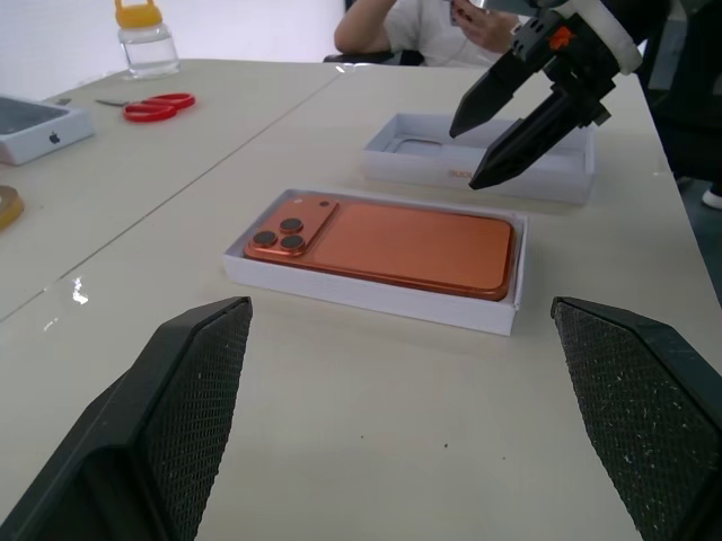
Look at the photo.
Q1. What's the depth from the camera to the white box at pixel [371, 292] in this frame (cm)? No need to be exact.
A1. Roughly 24 centimetres.

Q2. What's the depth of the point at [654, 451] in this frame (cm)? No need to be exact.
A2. Roughly 7 centimetres.

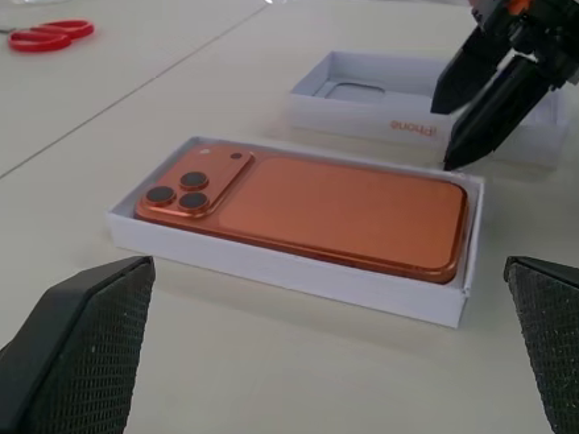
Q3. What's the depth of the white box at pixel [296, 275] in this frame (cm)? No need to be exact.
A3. Roughly 23 centimetres.

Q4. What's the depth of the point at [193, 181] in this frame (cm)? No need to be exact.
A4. Roughly 27 centimetres.

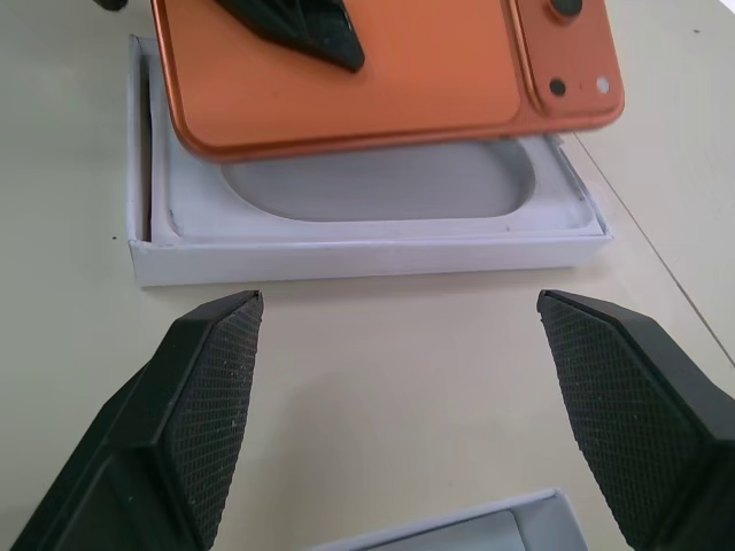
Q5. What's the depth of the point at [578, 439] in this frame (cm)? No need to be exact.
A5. Roughly 8 centimetres.

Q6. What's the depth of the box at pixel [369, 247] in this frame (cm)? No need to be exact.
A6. Roughly 15 centimetres.

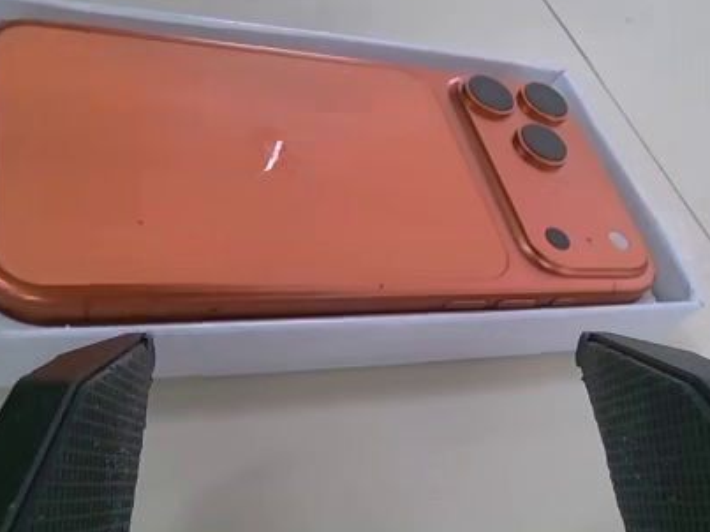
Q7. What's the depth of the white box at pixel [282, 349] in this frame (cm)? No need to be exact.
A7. Roughly 14 centimetres.

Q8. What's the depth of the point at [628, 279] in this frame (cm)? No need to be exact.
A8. Roughly 19 centimetres.

